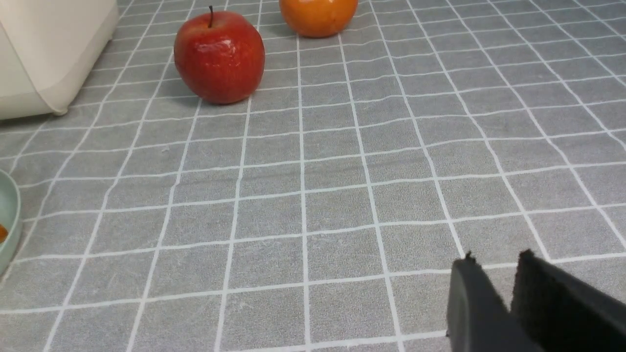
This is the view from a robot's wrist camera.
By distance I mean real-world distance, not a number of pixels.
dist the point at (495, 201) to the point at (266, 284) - 6 inches
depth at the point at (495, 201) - 12 inches
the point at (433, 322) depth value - 10 inches
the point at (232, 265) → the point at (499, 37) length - 15 inches
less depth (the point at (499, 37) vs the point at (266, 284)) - The point at (266, 284)
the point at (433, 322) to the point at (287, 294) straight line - 3 inches
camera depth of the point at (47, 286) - 11 inches
